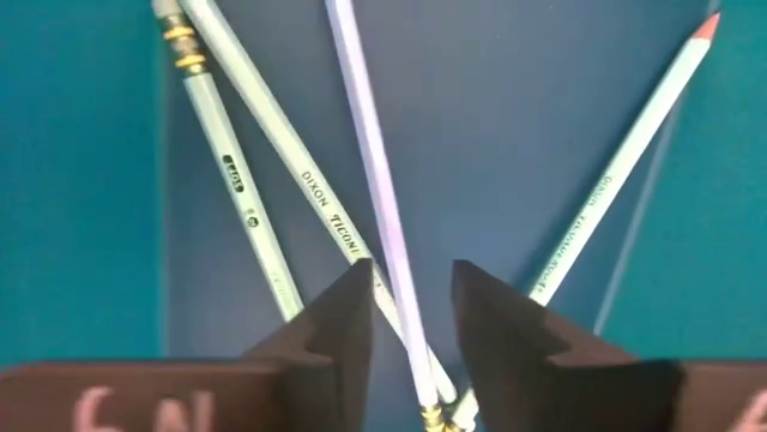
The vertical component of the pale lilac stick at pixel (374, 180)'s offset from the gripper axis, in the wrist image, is 0.9 in up.
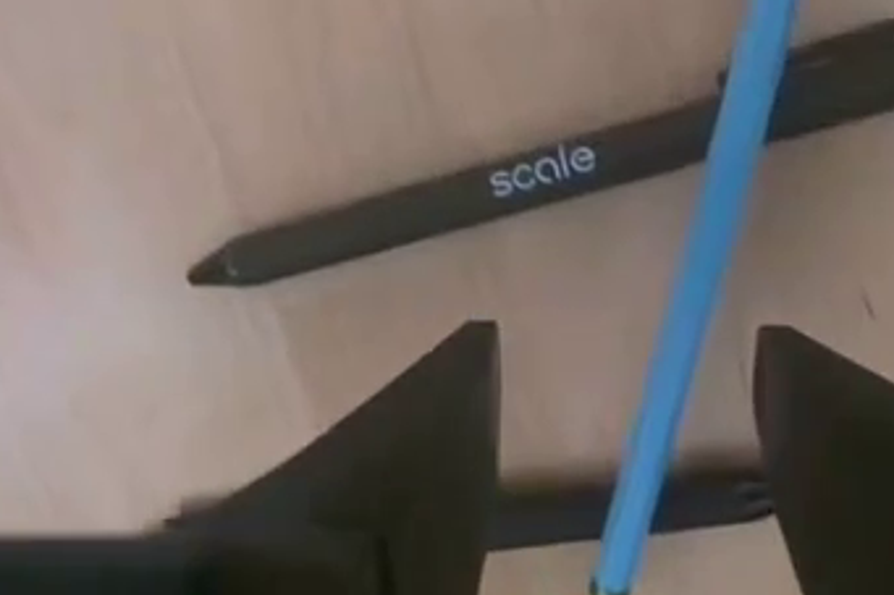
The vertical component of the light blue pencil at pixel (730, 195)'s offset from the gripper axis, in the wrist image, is 0.5 in up.
